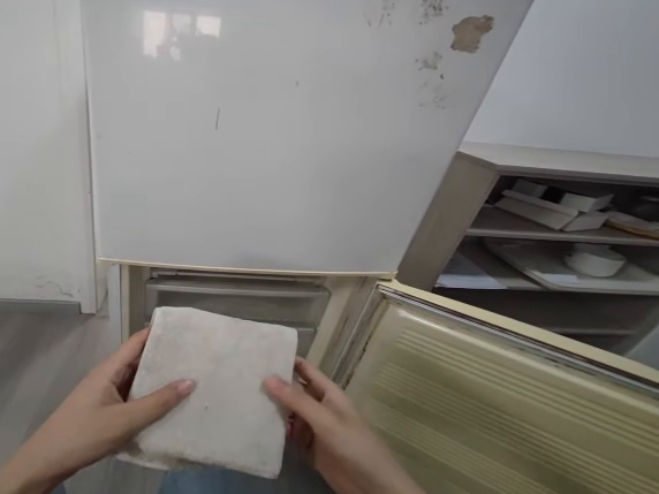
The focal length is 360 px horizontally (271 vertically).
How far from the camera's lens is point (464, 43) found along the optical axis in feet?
1.39

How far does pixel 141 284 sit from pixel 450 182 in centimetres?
81.2

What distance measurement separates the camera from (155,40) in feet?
3.02

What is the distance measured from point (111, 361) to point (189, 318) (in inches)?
2.79

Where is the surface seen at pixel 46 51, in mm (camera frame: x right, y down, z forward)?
(-698, -643, 643)

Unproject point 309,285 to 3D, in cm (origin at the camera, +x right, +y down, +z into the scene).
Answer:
(-5.4, 10.9, 85.7)

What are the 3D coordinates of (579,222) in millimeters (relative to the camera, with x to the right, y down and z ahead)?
(645, -111, 1192)

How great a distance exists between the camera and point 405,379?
777mm

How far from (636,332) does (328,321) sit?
52.86 inches

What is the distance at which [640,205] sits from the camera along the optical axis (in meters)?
1.53

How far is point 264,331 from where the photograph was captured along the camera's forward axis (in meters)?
0.35

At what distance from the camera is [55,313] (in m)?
1.24

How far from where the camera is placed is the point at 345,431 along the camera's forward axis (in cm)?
32.3

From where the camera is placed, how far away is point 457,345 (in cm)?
70.3

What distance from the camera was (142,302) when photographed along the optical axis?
0.74 meters

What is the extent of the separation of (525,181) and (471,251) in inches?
14.79

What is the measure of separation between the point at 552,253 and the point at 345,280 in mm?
924
